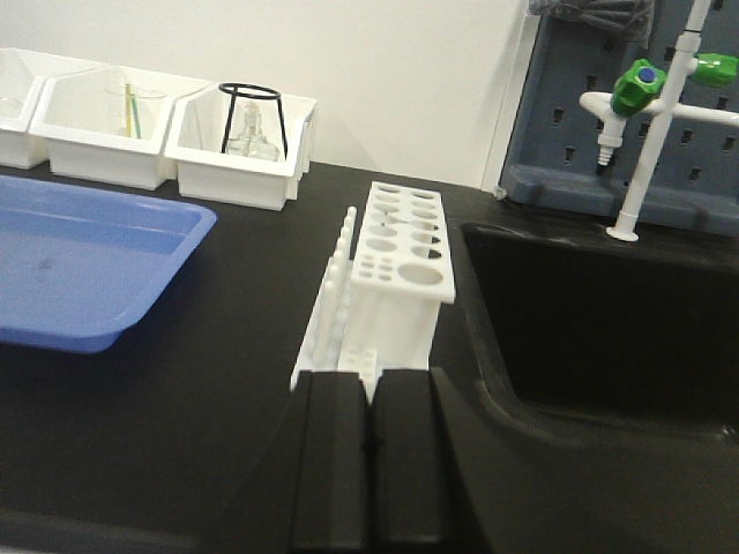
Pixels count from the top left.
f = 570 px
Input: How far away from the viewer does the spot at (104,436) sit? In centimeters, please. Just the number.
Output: 34.3
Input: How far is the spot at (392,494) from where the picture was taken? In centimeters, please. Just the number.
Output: 8.4
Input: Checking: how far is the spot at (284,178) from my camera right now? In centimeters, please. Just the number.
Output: 68.8
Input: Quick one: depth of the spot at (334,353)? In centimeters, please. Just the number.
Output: 42.6
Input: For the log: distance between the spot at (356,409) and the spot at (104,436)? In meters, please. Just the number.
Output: 0.297
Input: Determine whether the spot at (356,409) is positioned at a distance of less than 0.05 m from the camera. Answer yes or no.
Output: no
